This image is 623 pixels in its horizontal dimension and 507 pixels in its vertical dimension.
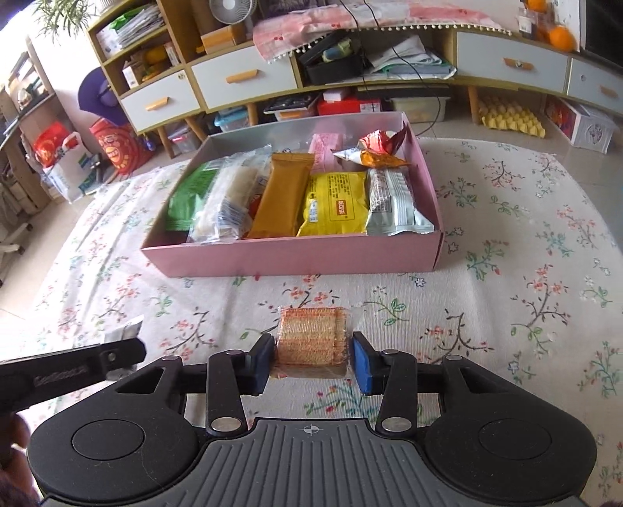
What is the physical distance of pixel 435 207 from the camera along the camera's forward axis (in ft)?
0.62

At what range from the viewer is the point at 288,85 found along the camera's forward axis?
2.728 feet

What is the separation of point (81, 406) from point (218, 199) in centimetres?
19.2

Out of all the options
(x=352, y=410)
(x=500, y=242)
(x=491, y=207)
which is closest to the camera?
(x=352, y=410)

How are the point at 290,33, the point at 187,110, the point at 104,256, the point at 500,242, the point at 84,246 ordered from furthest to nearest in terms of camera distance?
1. the point at 187,110
2. the point at 290,33
3. the point at 84,246
4. the point at 104,256
5. the point at 500,242

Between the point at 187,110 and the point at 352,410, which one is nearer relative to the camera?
the point at 352,410

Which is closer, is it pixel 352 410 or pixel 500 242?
pixel 352 410

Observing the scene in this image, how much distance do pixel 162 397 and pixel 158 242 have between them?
0.702ft

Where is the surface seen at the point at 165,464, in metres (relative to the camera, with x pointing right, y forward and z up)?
(-0.028, 0.041, -0.037)

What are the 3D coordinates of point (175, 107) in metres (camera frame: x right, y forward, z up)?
(-0.532, 0.909, 0.622)

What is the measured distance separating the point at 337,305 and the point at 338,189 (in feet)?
0.29

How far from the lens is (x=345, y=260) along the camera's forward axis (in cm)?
20.7

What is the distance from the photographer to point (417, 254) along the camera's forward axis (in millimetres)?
192

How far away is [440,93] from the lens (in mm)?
776

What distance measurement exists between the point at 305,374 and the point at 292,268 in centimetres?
11.1

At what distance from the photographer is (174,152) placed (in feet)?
3.74

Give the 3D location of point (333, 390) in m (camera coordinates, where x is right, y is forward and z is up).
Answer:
(0.013, 0.171, -0.076)

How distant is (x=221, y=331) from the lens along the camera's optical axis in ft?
0.69

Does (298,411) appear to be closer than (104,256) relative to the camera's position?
Yes

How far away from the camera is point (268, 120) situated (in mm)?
1030

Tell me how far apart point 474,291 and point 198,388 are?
7.44 inches

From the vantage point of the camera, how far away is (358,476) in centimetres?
4.2

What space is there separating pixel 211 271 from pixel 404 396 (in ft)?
0.67
